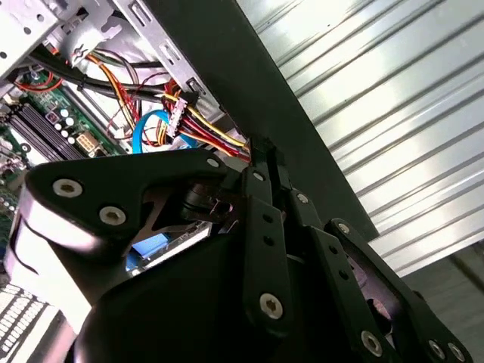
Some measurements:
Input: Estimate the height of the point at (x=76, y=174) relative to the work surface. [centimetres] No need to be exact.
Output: 27 centimetres
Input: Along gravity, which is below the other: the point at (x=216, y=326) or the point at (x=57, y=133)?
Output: The point at (x=57, y=133)
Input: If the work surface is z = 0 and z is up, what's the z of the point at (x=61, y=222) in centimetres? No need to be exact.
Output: 28 centimetres
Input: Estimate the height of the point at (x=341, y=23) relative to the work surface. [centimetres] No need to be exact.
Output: 0 centimetres
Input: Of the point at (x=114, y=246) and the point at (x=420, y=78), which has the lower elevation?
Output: The point at (x=420, y=78)
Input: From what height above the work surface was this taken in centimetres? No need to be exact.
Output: 34 centimetres
